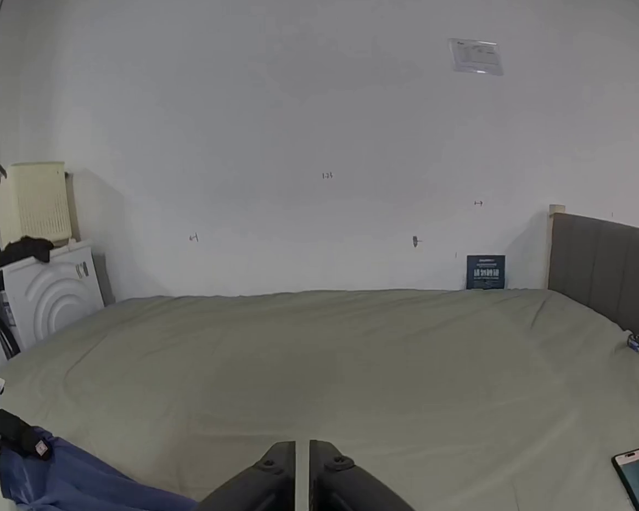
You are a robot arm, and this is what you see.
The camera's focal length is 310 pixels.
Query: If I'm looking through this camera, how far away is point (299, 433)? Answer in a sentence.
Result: It's 44.1cm away.
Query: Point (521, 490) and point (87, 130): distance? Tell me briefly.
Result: roughly 218.2cm
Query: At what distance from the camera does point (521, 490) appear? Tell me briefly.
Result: Depth: 27.2cm.
